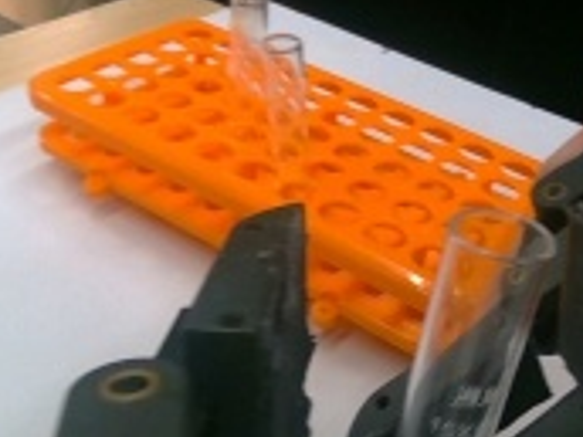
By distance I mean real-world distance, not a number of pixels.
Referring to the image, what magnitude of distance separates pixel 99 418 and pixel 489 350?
0.194 ft

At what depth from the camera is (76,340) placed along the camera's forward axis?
0.306 meters

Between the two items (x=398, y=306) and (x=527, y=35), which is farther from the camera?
(x=527, y=35)

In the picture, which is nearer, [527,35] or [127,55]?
[127,55]

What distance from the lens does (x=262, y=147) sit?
34.3cm

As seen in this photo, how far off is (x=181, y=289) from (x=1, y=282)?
7.6 centimetres

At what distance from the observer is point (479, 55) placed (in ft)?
3.848

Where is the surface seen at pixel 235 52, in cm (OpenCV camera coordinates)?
(-2.3, -7.1, 32.3)

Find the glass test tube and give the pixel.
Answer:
(459, 391)

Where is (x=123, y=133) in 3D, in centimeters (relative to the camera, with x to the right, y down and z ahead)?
(-7.5, -3.8, 34.6)

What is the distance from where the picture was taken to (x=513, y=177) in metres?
0.341

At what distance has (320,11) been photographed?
1400 millimetres

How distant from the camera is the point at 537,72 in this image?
1.107 m

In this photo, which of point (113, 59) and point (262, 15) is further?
point (113, 59)

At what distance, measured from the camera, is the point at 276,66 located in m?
0.276

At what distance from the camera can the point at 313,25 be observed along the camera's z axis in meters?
0.573

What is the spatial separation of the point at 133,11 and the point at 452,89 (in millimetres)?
279

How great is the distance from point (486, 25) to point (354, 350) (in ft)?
3.113
